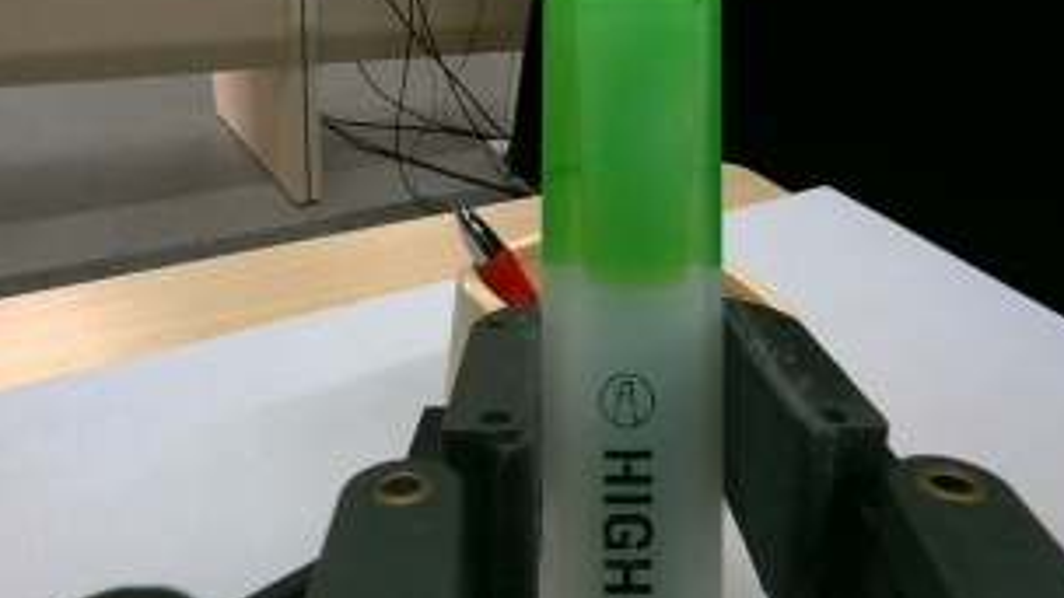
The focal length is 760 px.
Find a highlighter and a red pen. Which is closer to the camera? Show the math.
Highlighter: pixel (631, 19), depth ≈ 8.3 cm
Red pen: pixel (498, 267), depth ≈ 21.7 cm
Comparison: 8.3 < 21.7
Answer: highlighter
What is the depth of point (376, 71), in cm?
214.0
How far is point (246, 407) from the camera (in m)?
0.316
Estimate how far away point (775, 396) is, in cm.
8.0
